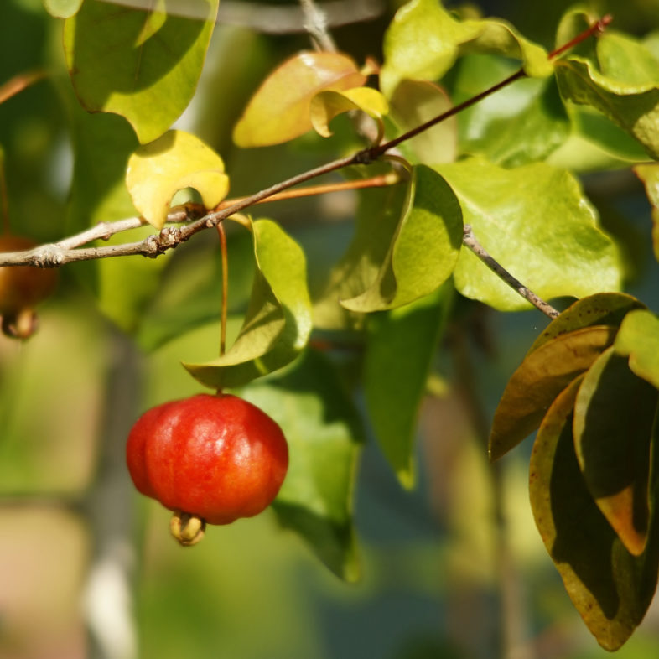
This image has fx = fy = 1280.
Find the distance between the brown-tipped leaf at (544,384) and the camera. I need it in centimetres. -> 18.4 centimetres
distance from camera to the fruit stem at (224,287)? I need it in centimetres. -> 21.0 centimetres
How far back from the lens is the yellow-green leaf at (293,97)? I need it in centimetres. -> 21.4 centimetres
